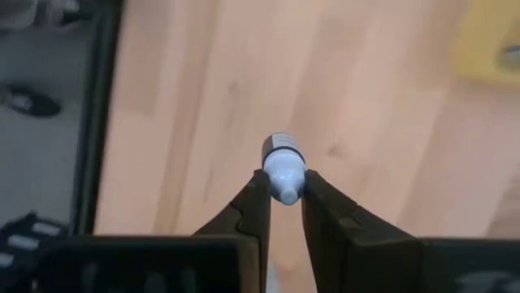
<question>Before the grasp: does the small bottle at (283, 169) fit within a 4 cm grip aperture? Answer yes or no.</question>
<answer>Yes.</answer>
